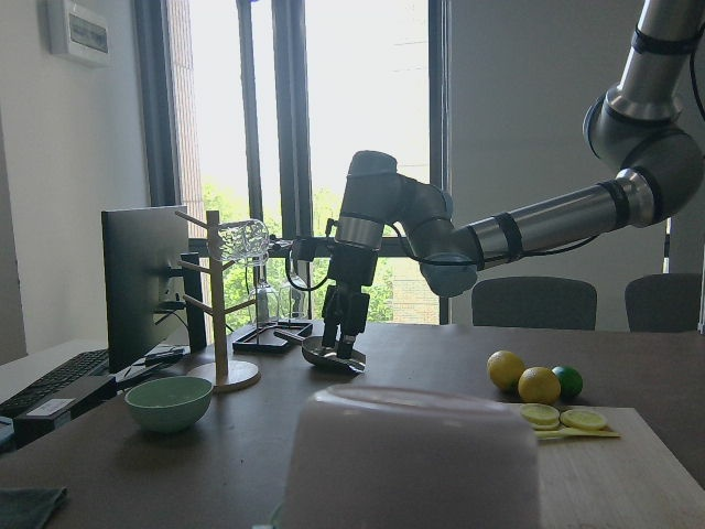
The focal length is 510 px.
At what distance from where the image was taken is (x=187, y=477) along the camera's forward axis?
0.672 meters

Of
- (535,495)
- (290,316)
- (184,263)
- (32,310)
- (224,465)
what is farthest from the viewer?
(32,310)

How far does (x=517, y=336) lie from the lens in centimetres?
127.2

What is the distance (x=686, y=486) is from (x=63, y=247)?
2.609 m

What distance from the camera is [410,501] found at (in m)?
0.084

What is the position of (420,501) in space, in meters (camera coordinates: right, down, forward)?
(0.011, 0.038, 0.084)

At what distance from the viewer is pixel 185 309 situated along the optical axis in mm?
1345

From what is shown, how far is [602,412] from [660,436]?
0.086 metres

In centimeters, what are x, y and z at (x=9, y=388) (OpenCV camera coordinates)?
(-87.0, 30.6, 129.0)

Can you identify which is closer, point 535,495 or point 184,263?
point 535,495

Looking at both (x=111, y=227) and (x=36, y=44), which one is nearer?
(x=111, y=227)

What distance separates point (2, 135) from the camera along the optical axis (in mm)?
2133

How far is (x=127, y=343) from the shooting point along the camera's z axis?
3.409 feet

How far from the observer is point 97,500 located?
624mm

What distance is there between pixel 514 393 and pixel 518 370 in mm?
41

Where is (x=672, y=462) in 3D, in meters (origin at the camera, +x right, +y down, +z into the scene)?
(0.407, 0.248, 0.649)

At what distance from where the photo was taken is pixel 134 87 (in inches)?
119.49

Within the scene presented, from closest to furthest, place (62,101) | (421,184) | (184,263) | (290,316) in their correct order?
(421,184)
(184,263)
(290,316)
(62,101)

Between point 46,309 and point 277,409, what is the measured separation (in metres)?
1.959

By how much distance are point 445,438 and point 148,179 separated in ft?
11.081

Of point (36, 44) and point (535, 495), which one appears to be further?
point (36, 44)

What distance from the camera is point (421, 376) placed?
101.5 centimetres

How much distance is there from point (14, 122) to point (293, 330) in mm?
1727
